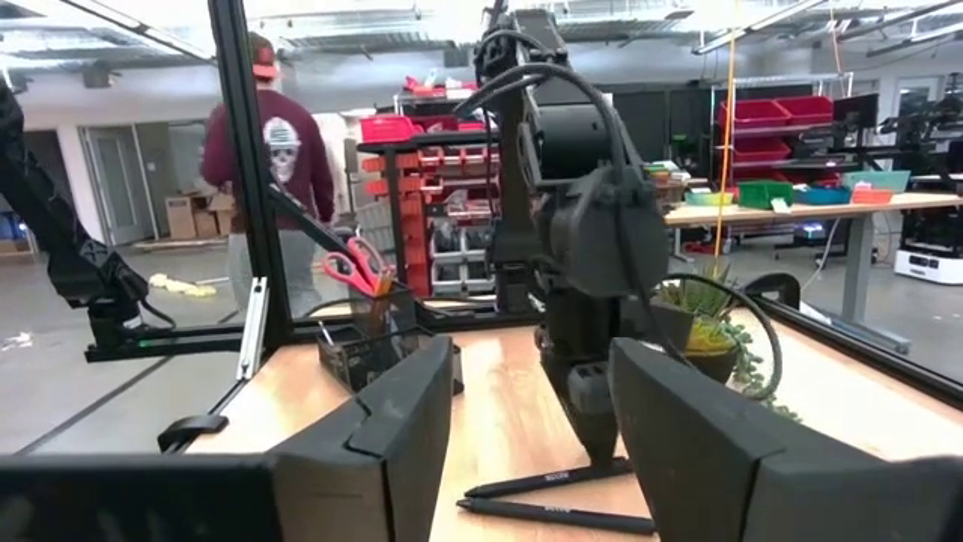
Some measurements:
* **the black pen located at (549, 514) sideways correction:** right: 3.6 centimetres
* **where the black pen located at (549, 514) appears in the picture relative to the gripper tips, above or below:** below
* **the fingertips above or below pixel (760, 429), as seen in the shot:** above
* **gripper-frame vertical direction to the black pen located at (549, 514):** down
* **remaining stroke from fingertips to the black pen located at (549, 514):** 16.5 centimetres
